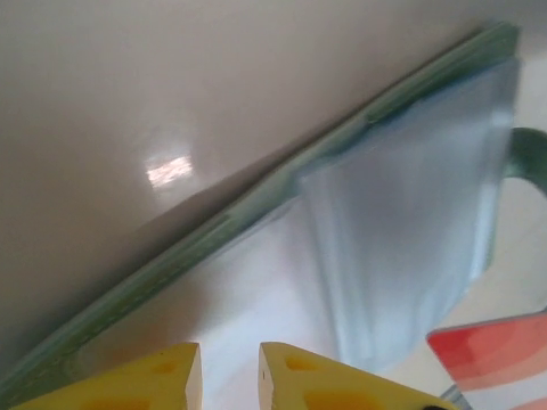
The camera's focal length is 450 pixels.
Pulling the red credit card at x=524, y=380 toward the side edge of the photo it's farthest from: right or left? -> Left.
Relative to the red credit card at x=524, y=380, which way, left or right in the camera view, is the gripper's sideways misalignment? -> Left.
